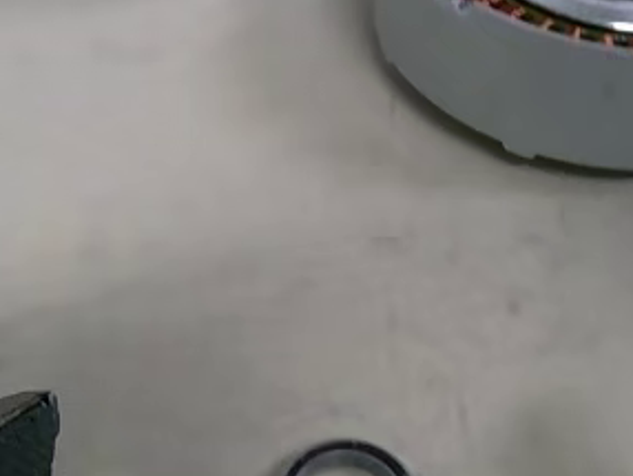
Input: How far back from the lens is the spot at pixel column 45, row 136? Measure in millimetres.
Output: About 157 millimetres.
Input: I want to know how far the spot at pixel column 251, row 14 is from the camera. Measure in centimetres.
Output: That's 18.2 centimetres.
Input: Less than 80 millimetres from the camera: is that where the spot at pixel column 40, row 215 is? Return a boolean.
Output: False
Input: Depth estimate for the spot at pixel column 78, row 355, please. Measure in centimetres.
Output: It's about 12.7 centimetres away.
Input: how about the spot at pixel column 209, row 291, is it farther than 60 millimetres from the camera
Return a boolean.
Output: True
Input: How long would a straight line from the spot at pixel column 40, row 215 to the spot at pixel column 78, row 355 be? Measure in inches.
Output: My estimate is 1.2 inches.
